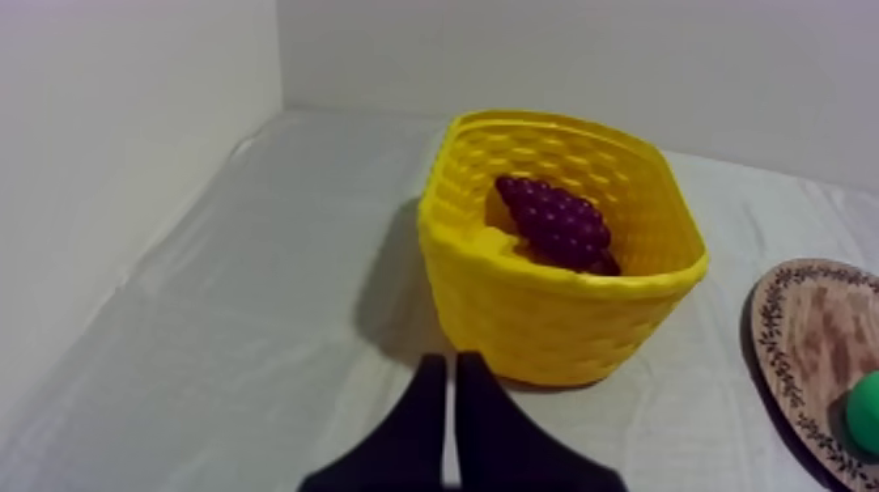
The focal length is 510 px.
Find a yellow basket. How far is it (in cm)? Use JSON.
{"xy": [553, 322], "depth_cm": 28.5}
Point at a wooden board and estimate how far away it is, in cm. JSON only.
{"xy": [816, 295], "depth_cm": 38.9}
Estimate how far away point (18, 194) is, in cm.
27.8
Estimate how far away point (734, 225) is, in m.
0.489
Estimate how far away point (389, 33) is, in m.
0.624
